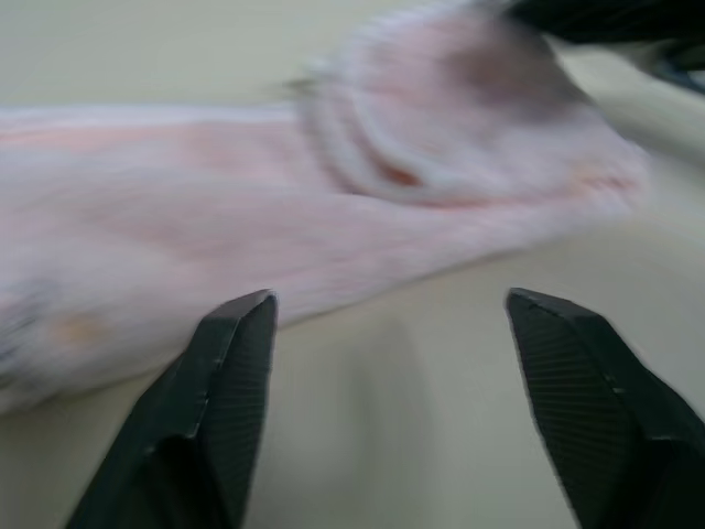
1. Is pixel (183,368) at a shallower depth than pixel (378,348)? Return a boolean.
true
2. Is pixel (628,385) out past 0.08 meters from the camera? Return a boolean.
false
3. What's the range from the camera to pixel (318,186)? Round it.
0.16 meters
